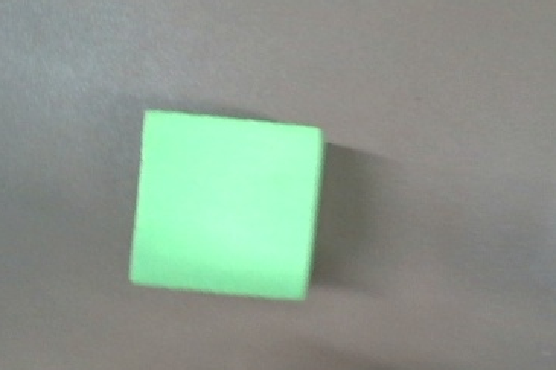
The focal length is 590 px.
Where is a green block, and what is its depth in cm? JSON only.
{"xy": [227, 203], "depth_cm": 19.8}
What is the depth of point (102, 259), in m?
0.262
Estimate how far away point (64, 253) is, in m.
0.262
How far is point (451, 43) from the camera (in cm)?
25.1
